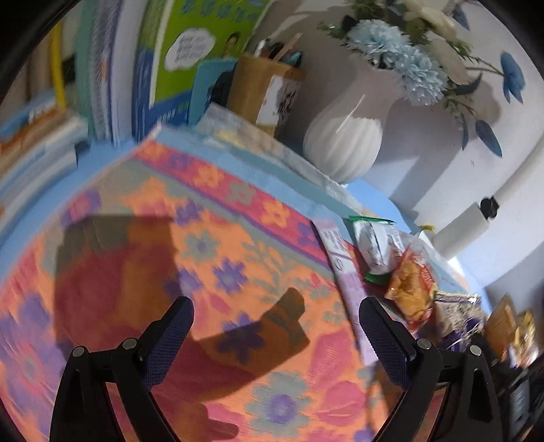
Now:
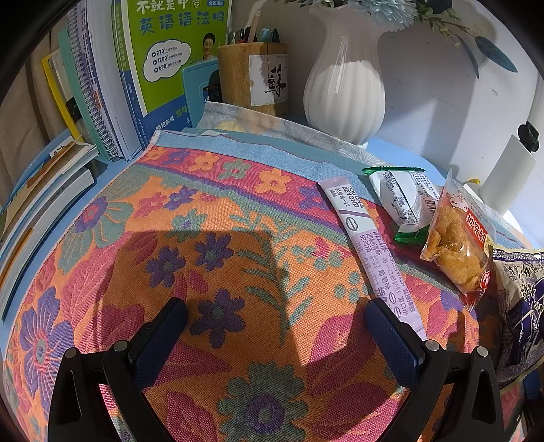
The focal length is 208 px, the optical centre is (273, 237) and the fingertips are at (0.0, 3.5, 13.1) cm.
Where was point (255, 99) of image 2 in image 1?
[261, 117]
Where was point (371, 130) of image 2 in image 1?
[359, 175]
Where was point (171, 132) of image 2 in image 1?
[172, 129]
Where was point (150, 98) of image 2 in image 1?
[161, 87]
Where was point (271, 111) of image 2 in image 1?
[272, 132]
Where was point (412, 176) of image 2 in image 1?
[385, 228]
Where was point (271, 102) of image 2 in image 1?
[274, 123]
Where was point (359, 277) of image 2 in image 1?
[341, 306]
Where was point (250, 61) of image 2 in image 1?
[271, 81]
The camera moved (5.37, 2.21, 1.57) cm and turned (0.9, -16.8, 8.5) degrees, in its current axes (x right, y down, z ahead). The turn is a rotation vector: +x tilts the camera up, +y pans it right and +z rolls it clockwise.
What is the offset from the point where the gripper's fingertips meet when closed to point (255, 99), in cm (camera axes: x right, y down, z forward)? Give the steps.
Match in image 1: (261, 117)
Lens distortion: significant, but it mostly cancels in the depth
Corrected for the turn = (261, 117) rotated by (-0.9, 16.8, -8.5) degrees = (305, 118)
Parallax in x = 305 - 255 = 50 px
Pixels from centre = 305 - 273 = 32 px
Depth = (focal length * move right - pixels from centre * move ahead) / parallax = (208 * 5.37 - 32 * 1.57) / 50 = (1116.96 - 50.24) / 50 = 1066.72 / 50 = 21.3 cm
Right of the camera ~ -2.2 cm
Down from the camera ~ -16.9 cm
From the fingertips = (right, down, depth) - fingertips = (-2.2, -16.9, 21.3) - (0.0, 3.5, 13.1) = (-2.2, -20.4, 8.2) cm
Between the fingers? no
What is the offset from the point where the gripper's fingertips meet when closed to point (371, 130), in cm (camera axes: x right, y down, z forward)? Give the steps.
Match in image 1: (359, 175)
Lens distortion: too large to triangulate
Depth ~ 18.3 cm
Right of the camera ~ 10.5 cm
Down from the camera ~ -11.5 cm
From the fingertips = (right, down, depth) - fingertips = (10.5, -11.5, 18.3) - (0.0, 3.5, 13.1) = (10.5, -15.0, 5.2) cm
Between the fingers? no
